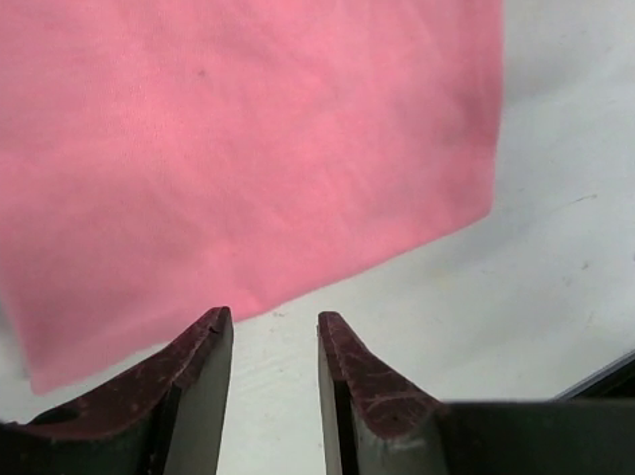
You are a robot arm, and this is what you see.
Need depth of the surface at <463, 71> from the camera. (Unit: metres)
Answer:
About 0.23 metres.
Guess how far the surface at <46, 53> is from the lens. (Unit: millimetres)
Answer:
About 144 millimetres.
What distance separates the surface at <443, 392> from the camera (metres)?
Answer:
About 0.31 metres.
